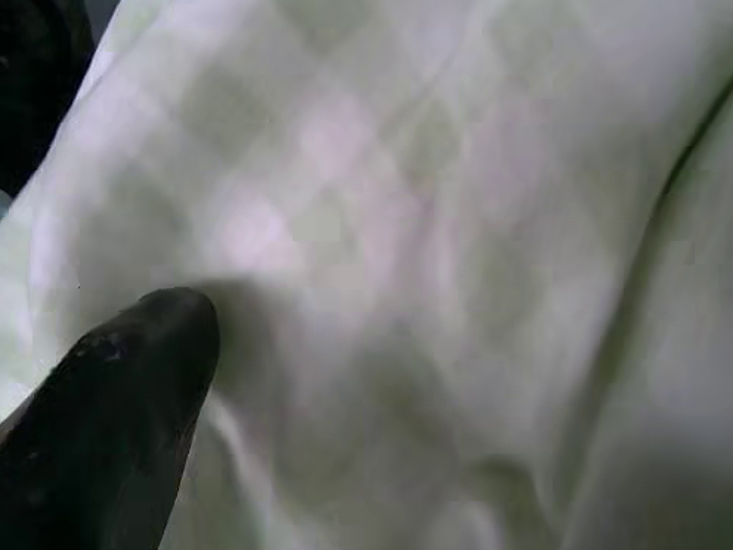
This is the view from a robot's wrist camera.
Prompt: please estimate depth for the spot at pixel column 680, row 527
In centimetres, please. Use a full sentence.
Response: Relative to the camera, the spot at pixel column 680, row 527 sits at a depth of 6.1 cm.

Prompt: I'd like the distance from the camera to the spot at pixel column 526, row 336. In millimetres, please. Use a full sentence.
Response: Seen from the camera, the spot at pixel column 526, row 336 lies at a depth of 83 mm.

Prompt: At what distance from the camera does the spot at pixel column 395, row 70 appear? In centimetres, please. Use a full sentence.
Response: The distance between the lens and the spot at pixel column 395, row 70 is 8.6 cm.

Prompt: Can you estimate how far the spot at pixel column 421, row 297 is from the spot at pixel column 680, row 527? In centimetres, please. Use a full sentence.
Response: The spot at pixel column 421, row 297 lies at a distance from the spot at pixel column 680, row 527 of about 4.3 cm.

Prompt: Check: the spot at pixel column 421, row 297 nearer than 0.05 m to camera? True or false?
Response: false

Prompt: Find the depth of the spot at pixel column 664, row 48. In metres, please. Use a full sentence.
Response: The estimated depth of the spot at pixel column 664, row 48 from the camera is 0.072 m.

